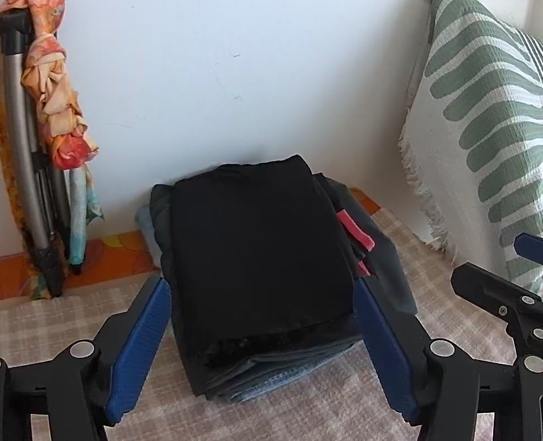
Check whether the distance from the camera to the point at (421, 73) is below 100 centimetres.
yes
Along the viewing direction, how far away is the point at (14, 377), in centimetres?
around 6.5 centimetres
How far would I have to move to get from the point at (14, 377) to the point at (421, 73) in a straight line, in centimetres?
around 62.1 centimetres
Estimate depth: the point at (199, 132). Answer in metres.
around 0.405 metres
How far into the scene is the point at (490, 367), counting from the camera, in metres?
around 0.073 metres
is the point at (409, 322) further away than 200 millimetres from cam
no
